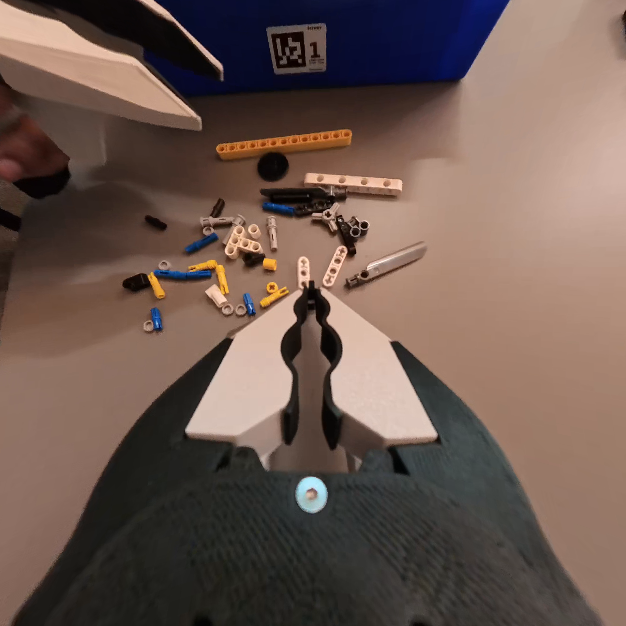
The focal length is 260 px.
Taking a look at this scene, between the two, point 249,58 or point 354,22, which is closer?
point 354,22

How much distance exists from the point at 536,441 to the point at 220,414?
0.187 metres

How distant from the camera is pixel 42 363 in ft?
0.593

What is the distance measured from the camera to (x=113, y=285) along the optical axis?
0.191 m

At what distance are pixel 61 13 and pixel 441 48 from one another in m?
0.222

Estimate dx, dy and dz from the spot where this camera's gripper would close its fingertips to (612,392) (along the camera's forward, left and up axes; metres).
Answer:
(0.008, -0.183, -0.063)

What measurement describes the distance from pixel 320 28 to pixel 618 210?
24.0 centimetres

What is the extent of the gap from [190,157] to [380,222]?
0.526ft

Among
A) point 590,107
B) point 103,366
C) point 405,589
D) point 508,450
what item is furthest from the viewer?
point 590,107

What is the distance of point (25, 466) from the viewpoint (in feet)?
0.548

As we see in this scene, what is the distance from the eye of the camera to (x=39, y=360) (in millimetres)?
181

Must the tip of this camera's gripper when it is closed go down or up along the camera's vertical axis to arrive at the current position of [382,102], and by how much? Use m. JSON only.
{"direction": "up", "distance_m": 0.156}

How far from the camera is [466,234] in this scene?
0.612ft

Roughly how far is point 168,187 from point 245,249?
0.289 feet

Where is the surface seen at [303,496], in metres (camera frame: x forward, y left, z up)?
(0.051, 0.002, -0.036)

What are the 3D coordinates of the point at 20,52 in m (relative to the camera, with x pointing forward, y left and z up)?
(0.087, 0.097, 0.086)

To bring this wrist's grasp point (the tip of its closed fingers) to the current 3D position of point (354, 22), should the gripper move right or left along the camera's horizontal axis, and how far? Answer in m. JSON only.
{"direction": "right", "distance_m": 0.027}

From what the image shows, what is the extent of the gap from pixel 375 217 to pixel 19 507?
0.976ft

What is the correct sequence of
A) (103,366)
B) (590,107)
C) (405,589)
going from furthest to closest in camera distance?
(590,107) → (103,366) → (405,589)

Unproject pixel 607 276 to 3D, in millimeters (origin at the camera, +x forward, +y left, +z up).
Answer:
(175, -196, 24)

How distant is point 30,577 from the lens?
0.154 meters

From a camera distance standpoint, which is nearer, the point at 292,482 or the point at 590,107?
the point at 292,482

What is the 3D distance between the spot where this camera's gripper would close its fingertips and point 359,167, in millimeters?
115

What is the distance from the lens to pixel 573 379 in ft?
0.534

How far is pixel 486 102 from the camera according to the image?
20.8cm

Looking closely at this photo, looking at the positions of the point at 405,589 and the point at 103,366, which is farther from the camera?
the point at 103,366

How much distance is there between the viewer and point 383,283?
7.16 inches
